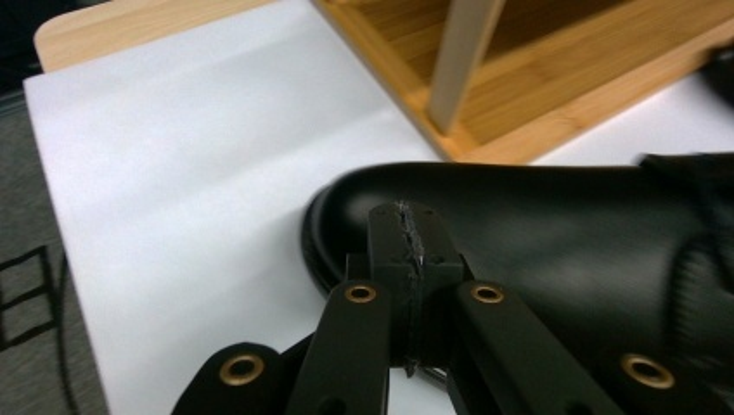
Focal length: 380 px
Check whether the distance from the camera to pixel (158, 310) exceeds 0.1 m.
Yes

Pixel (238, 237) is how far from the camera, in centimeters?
19.6 cm

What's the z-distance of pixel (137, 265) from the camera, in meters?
0.188 m

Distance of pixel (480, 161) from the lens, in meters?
0.209 m

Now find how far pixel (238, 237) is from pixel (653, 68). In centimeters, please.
28.7 cm

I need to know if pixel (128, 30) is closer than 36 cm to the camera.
Yes

